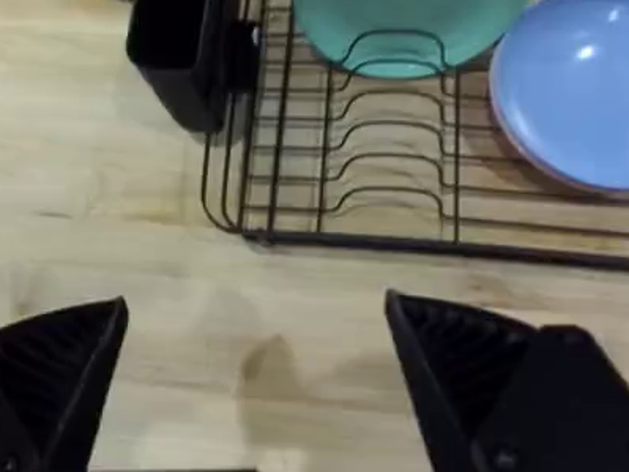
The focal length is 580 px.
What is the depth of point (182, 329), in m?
0.479
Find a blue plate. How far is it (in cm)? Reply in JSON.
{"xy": [612, 82], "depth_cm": 46.7}
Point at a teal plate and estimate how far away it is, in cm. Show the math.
Position in the image: (407, 18)
Edges: (300, 29), (505, 29)
Size in pixels = 505 − 300 = 205 px
Real size ≈ 16.4 cm
Depth = focal length × real size ÷ size in pixels = 580 × 16.4 ÷ 205 = 46.4 cm
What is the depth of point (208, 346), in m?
0.475
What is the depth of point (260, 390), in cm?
46.3
